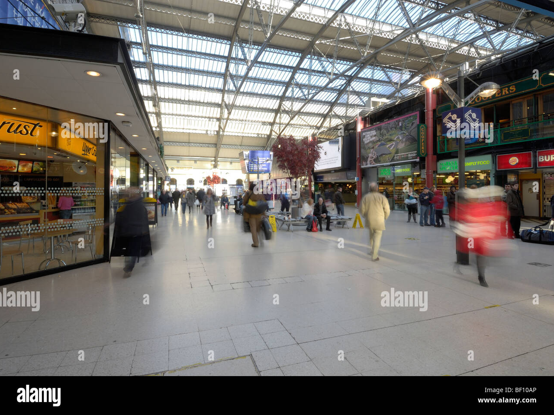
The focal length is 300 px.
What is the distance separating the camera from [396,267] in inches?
247

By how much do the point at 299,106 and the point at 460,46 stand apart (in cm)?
1893

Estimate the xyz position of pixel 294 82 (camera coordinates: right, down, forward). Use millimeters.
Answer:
(1896, -13574, 32754)

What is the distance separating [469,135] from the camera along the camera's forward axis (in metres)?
7.01

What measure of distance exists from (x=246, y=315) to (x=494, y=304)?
3.42m

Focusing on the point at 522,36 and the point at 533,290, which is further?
the point at 522,36

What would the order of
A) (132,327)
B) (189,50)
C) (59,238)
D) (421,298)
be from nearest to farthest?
1. (132,327)
2. (421,298)
3. (59,238)
4. (189,50)

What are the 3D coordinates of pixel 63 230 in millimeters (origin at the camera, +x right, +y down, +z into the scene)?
(-4390, 467, 6204)

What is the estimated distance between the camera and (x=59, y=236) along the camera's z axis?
6.22 m

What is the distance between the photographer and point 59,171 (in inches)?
245

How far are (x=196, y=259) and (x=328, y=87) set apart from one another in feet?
102

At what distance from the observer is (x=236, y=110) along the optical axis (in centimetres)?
3715

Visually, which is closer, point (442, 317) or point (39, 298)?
point (442, 317)

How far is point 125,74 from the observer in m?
4.64

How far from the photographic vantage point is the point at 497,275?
562 centimetres

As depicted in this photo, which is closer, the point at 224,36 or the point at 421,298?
the point at 421,298

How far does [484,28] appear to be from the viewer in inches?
796

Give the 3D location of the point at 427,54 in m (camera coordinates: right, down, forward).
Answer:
(11.46, -11.63, 22.99)

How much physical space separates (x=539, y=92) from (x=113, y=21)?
26.0m

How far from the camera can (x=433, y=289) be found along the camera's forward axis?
4848 millimetres

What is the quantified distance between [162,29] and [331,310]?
26.6m

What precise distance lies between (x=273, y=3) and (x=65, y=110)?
1740cm

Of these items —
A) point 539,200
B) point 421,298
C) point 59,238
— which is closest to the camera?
point 421,298
